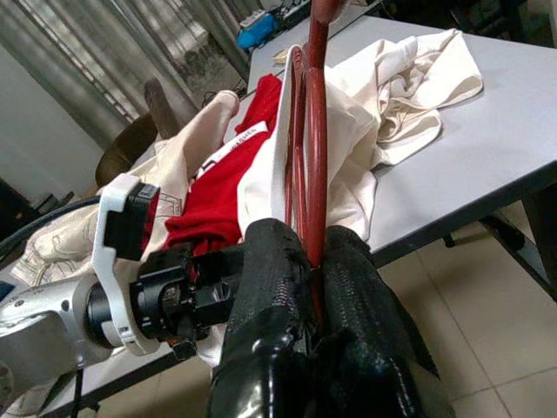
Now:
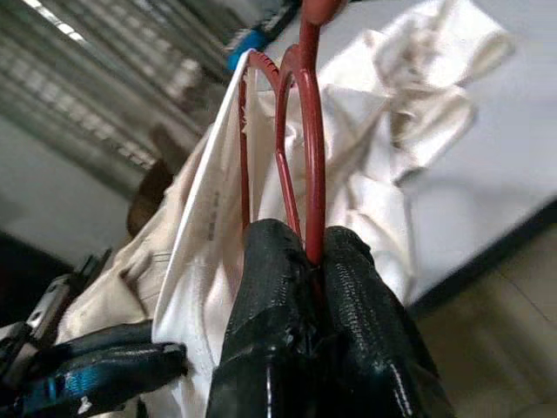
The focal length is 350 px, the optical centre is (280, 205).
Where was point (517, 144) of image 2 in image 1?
[465, 161]
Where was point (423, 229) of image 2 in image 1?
[383, 209]
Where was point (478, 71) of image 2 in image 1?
[454, 102]
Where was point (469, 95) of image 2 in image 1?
[441, 118]
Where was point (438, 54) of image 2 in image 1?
[429, 81]
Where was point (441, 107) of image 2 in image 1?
[418, 122]
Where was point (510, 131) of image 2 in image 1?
[463, 151]
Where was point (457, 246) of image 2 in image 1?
[404, 224]
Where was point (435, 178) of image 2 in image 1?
[401, 174]
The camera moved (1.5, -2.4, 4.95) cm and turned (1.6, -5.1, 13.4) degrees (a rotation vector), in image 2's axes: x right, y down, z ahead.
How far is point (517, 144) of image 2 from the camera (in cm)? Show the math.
Match in image 1: (465, 161)
Lens distortion: small
Without the rotation = (465, 161) rotated by (-1.6, 5.1, -13.4) degrees = (490, 122)
Disparity in x = 490 - 517 = -27 px
Pixels from centre = 490 - 280 = 210 px
Depth = (focal length * move right - pixels from centre * move ahead) / disparity = (350 * 1.5 - 210 * 4.95) / (-27) = (525 - 1039.5) / (-27) = -514.5 / (-27) = 19.1 cm
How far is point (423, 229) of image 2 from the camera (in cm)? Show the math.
Match in image 1: (383, 209)
Lens distortion: small
Without the rotation = (383, 209) rotated by (-1.6, 5.1, -13.4) degrees = (417, 191)
Disparity in y = 191 - 229 = -38 px
Pixels from centre = 191 - 205 = -14 px
Depth = (focal length * move down - pixels from centre * move ahead) / disparity = (350 * (-2.4) - (-14) * 4.95) / (-38) = (-840 - (-69.3)) / (-38) = -770.7 / (-38) = 20.3 cm
